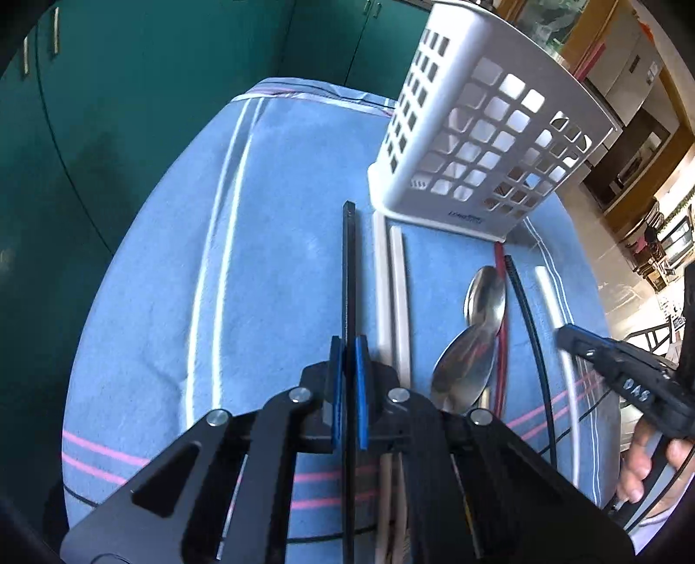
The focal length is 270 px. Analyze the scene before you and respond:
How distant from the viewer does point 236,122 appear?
0.208 m

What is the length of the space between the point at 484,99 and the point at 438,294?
0.126 meters

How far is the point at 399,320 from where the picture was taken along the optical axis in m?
0.151

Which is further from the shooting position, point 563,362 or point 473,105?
point 563,362

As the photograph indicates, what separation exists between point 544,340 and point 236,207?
264 mm

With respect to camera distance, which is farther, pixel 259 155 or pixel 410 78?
pixel 259 155

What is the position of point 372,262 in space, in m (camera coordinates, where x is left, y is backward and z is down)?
(-0.016, -0.170, -0.009)

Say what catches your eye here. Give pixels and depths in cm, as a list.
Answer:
- long black stick [349, 260]: 16.1 cm
- thin black straw [532, 330]: 18.3 cm
- white slotted utensil basket [478, 130]: 12.6 cm

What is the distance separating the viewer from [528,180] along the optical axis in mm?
154

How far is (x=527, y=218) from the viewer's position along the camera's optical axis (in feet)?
0.883

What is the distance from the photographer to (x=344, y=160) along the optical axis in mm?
215

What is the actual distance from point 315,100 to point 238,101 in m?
0.088

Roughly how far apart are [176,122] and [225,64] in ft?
1.113

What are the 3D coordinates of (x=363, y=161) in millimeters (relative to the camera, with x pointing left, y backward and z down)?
(-14, -223, -102)

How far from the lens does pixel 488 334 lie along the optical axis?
145 millimetres

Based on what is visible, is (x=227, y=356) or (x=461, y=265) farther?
(x=461, y=265)

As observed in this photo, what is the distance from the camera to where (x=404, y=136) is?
0.502ft

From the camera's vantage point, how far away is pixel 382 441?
6.5 centimetres
